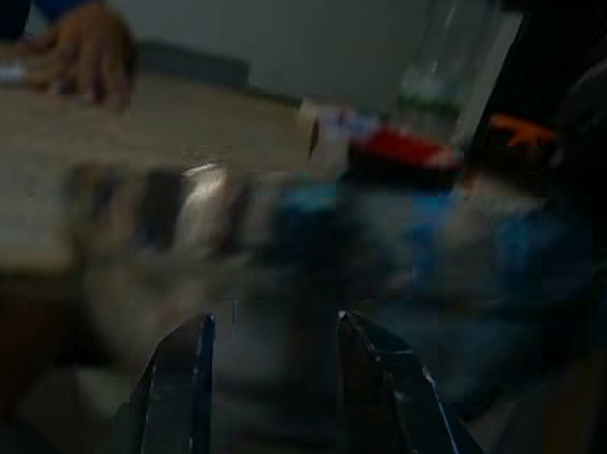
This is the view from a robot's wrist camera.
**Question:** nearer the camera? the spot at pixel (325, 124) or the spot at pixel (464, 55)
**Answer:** spot at pixel (325, 124)

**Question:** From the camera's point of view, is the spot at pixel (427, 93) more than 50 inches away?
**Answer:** no

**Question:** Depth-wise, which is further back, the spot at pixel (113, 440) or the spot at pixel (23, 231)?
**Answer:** spot at pixel (23, 231)

